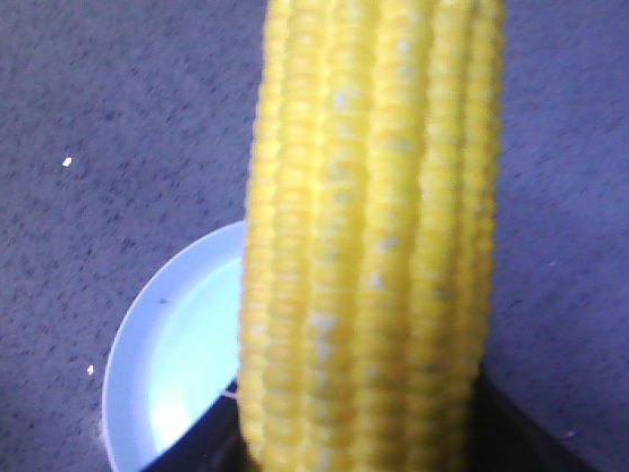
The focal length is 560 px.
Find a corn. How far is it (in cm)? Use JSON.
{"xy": [367, 272], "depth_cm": 8.2}
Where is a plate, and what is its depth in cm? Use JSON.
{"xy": [173, 354], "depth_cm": 30.3}
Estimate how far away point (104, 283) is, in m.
0.325
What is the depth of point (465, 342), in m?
0.090
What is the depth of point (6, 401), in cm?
30.5
